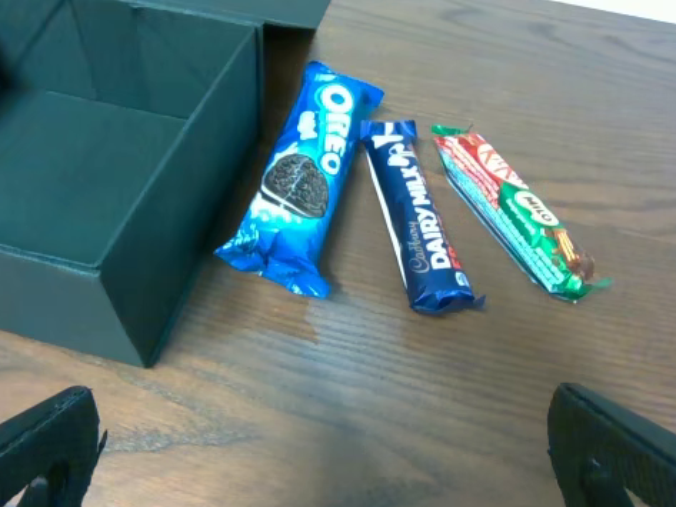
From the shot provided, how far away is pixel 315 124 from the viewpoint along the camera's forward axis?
0.905 ft

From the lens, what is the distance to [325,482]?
193 mm

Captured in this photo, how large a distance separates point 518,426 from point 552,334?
2.27 inches

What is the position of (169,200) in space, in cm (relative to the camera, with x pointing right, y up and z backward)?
(-7.3, 2.3, -19.7)

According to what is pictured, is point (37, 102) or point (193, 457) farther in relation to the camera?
point (37, 102)

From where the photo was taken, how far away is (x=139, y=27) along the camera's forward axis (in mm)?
271

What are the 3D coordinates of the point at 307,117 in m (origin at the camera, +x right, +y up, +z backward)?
(-0.019, 0.082, -0.281)

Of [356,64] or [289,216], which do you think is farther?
[356,64]

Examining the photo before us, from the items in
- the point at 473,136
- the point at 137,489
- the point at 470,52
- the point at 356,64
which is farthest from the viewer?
the point at 470,52

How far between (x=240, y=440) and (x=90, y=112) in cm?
25.1

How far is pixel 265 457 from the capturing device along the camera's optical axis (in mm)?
196

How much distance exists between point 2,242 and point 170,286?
0.11 meters

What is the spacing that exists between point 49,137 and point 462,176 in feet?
0.89

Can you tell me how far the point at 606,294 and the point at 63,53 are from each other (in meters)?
0.37

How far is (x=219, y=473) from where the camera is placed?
0.19 meters

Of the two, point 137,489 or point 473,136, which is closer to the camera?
point 137,489

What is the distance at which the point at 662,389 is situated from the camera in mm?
239

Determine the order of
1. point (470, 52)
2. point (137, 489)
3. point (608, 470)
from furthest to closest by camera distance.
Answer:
point (470, 52), point (137, 489), point (608, 470)

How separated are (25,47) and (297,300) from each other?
254 millimetres

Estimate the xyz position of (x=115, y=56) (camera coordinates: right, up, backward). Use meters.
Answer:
(-0.143, 0.126, -0.288)

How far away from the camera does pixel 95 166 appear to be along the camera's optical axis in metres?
0.28

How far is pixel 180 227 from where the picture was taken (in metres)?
0.22

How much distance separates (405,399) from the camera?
220 millimetres
